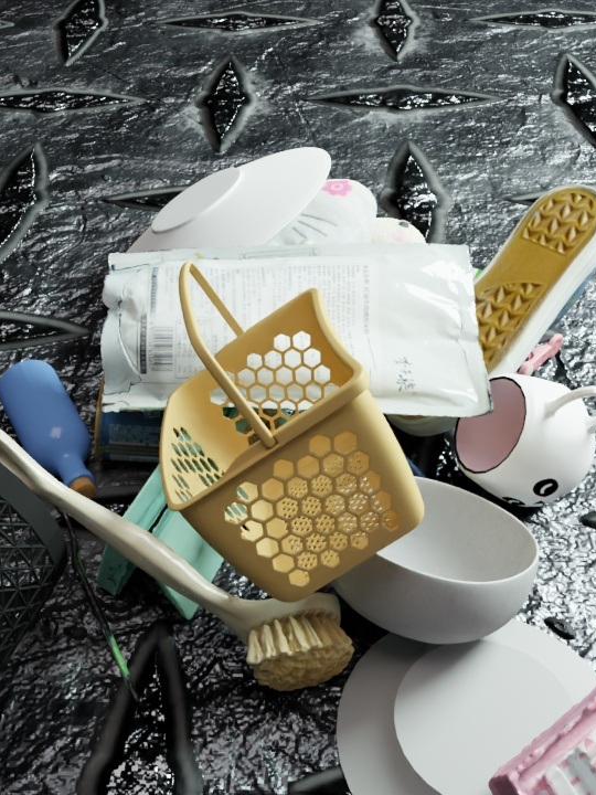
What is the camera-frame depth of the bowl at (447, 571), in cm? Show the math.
Opposite edges: (494, 503), (389, 632)
Real size parallel to the image plane ≈ 10.5 cm
Size in pixels = √((494 − 389)² + (632 − 503)²) = 166 px
Focal length ≈ 1010 px
Depth = focal length × real size ÷ size in pixels = 1010 × 10.5 ÷ 166 = 63.9 cm
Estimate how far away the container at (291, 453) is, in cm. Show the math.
Opposite edges: (302, 292), (302, 599)
Real size parallel to the image plane ≈ 17.8 cm
Size in pixels = 599 − 292 = 307 px
Depth = focal length × real size ÷ size in pixels = 1010 × 17.8 ÷ 307 = 58.6 cm
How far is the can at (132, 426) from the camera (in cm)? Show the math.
Opposite edges: (100, 380), (100, 461)
Real size parallel to the image plane ≈ 6.1 cm
Size in pixels = 461 − 380 = 81 px
Depth = focal length × real size ÷ size in pixels = 1010 × 6.1 ÷ 81 = 76.1 cm
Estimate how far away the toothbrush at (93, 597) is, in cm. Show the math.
Opposite edges: (58, 511), (134, 698)
Real size parallel to the image plane ≈ 13.5 cm
Size in pixels = √((134 − 58)² + (698 − 511)²) = 202 px
Depth = focal length × real size ÷ size in pixels = 1010 × 13.5 ÷ 202 = 67.5 cm
